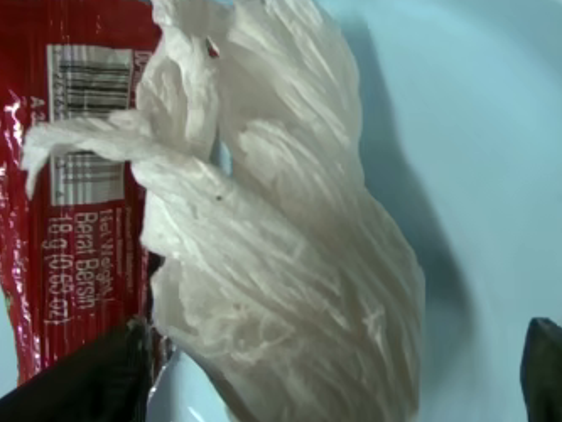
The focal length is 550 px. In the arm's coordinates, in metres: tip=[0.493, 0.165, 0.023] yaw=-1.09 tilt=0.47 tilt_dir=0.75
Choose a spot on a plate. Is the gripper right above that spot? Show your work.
Plate: pixel (545, 178)
Where the gripper would land: (334, 343)
Offset right in the picture ≈ 0.041 m
Offset up in the picture ≈ 0.028 m
Picture right, in the arm's axes = (cos(yaw), sin(yaw)) = (cos(-1.09), sin(-1.09)) = (0.462, -0.887)
Picture up, in the arm's axes = (-sin(yaw), cos(yaw)) = (0.887, 0.462)
Move = offset right × picture right + offset up × picture up = 0.041 × (0.462, -0.887) + 0.028 × (0.887, 0.462) = (0.044, -0.023) m
Goal = tip + move = (0.493, 0.165) + (0.044, -0.023) = (0.537, 0.142) m
Distance to move = √(0.044² + (-0.023)²) = 0.050 m
Lined up (within 0.02 m)? 0.050 ≥ 0.02, so no
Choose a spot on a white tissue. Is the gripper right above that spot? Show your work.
White tissue: pixel (291, 277)
Where the gripper would land: (334, 343)
Offset right in the picture ≈ -0.007 m
Offset up in the picture ≈ 0.013 m
Picture right, in the arm's axes = (cos(yaw), sin(yaw)) = (cos(-1.09), sin(-1.09)) = (0.462, -0.887)
Picture up, in the arm's axes = (-sin(yaw), cos(yaw)) = (0.887, 0.462)
Move = offset right × picture right + offset up × picture up = -0.007 × (0.462, -0.887) + 0.013 × (0.887, 0.462) = (0.008, 0.012) m
Goal = tip + move = (0.493, 0.165) + (0.008, 0.012) = (0.501, 0.177) m
Distance to move = √(0.008² + 0.012²) = 0.014 m
Lined up (within 0.02 m)? 0.014 < 0.02, so yes
